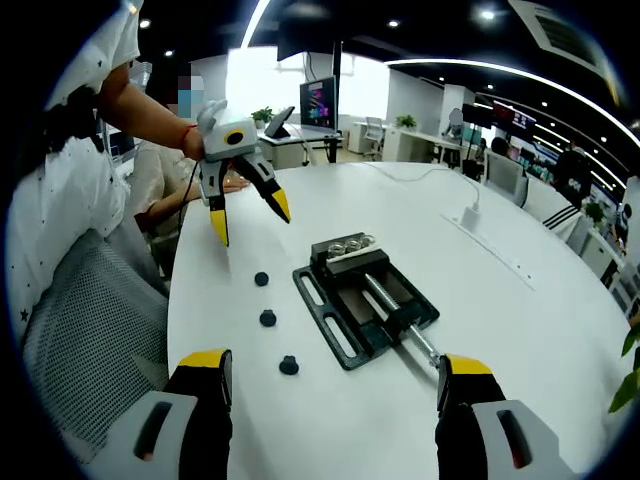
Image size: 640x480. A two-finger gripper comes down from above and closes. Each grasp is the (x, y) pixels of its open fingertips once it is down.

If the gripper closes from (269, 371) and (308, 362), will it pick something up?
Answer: Yes

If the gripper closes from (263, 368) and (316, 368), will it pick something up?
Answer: Yes

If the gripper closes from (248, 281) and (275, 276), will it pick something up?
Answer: Yes

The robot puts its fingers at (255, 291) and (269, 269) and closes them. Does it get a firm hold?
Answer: No

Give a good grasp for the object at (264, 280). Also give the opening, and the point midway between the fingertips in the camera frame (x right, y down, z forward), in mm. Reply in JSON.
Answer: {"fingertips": [[247, 279], [278, 281]], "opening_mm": 44, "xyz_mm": [-89, 36, 270]}

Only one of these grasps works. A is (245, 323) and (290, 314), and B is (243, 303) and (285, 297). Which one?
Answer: A

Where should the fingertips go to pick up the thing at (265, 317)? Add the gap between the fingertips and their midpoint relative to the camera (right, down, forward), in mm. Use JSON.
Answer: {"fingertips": [[251, 324], [284, 315]], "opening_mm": 39, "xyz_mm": [-69, 74, 222]}

